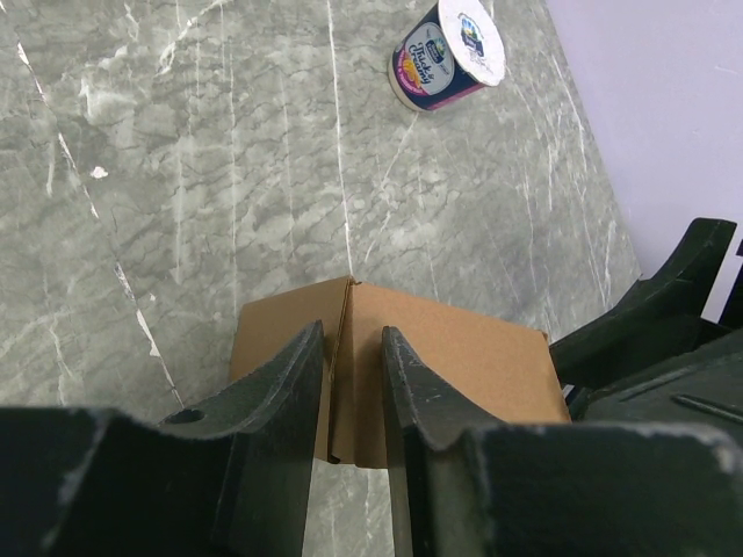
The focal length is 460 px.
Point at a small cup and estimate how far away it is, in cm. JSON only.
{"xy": [449, 57], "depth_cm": 30.1}
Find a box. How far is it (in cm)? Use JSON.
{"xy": [496, 360], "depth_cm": 18.1}
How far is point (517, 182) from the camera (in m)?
0.442
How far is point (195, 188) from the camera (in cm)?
23.3
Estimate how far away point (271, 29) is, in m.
0.283
